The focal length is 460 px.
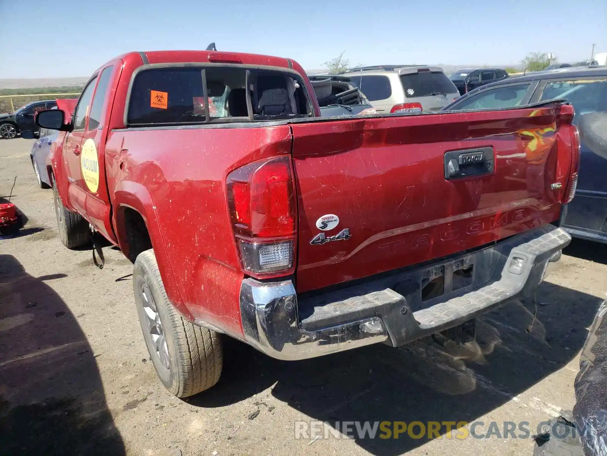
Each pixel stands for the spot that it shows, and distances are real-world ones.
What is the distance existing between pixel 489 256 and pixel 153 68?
272 centimetres

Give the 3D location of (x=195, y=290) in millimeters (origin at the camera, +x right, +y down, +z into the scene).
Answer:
(-523, 299, 2229)

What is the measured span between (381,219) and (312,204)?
1.30 ft

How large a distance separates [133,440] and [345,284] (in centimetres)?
144

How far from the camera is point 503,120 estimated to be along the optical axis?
2.45 m

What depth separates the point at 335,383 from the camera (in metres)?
2.89

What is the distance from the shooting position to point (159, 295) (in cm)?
256

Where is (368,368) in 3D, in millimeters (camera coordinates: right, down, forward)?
(424, 919, 3027)

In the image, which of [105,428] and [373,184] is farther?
[105,428]

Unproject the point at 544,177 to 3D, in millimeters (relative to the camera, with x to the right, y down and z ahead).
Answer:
(1426, -299, 2727)

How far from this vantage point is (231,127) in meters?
1.97

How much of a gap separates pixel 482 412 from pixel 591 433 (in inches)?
55.8

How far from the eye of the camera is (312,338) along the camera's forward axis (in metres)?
1.91

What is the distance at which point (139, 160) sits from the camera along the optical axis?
8.46 ft

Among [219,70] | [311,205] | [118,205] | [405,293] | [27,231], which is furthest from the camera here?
[27,231]

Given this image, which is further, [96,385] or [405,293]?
[96,385]

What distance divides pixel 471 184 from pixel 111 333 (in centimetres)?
287

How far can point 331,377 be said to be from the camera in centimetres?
296

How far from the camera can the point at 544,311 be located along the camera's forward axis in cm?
369

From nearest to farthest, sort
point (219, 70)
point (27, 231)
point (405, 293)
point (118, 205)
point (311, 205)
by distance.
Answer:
1. point (311, 205)
2. point (405, 293)
3. point (118, 205)
4. point (219, 70)
5. point (27, 231)

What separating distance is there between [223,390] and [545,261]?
6.85ft

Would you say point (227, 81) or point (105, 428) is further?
point (227, 81)

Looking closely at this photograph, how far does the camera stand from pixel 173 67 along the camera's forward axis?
11.8ft
